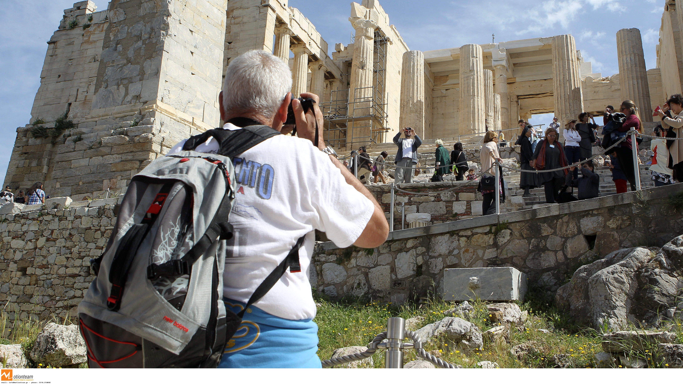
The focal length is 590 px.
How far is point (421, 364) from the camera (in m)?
4.84
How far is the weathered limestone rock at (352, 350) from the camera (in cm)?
539.8
